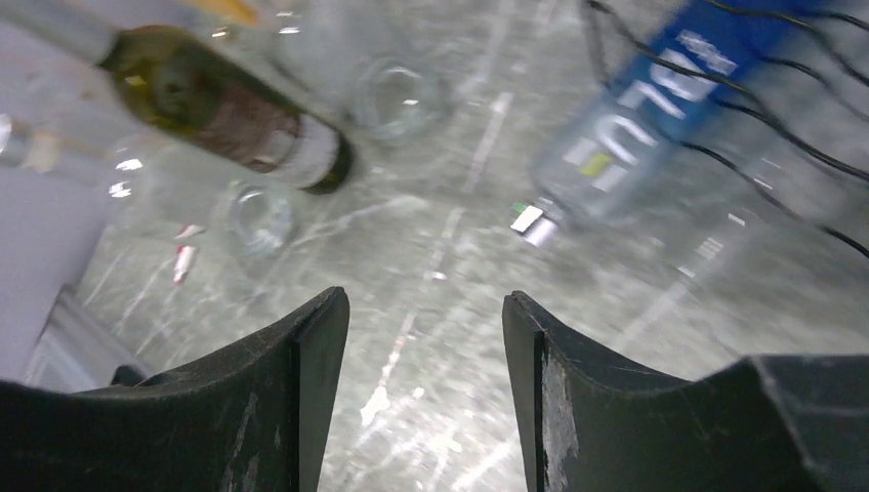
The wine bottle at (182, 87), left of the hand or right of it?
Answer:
left
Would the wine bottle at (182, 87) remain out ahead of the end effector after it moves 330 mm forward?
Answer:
no
